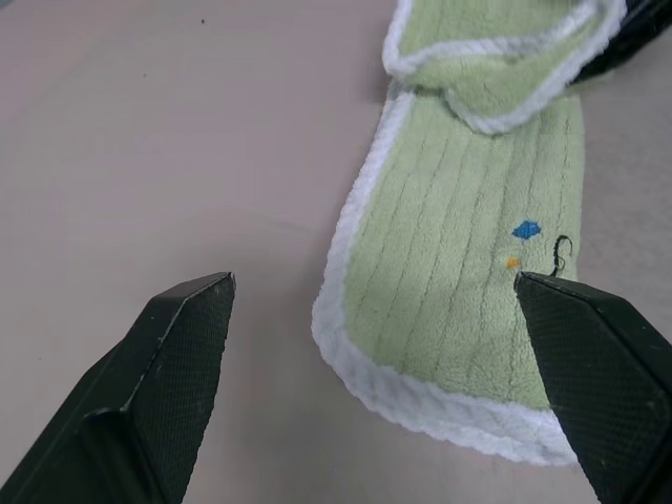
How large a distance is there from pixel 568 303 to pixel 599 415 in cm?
2.0

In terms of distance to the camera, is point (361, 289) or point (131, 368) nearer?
point (131, 368)

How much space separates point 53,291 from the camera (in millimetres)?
214

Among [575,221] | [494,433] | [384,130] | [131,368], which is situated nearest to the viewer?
[131,368]

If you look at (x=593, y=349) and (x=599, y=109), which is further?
(x=599, y=109)

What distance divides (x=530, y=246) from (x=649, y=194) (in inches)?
3.14

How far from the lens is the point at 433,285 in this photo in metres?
0.175

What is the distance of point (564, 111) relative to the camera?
0.221m

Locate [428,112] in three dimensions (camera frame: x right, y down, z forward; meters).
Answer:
(0.054, -0.082, 0.238)

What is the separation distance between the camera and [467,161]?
0.219 meters

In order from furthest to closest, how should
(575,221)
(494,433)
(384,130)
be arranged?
(384,130), (575,221), (494,433)

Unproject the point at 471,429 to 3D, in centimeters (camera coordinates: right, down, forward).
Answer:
(4.7, 6.1, 14.2)

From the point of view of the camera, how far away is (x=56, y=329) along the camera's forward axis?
20.0 centimetres

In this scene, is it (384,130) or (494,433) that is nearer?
(494,433)

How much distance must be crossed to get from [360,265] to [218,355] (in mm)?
98

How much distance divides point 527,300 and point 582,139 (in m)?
0.149

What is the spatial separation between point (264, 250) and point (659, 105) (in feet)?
0.770

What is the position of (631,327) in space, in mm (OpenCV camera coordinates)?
(49, 12, 68)

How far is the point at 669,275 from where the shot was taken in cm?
17.4

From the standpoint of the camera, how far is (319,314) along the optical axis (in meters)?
0.165

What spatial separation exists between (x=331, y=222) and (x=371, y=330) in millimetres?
73

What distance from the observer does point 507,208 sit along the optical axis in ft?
0.623

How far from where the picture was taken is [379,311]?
6.62 inches
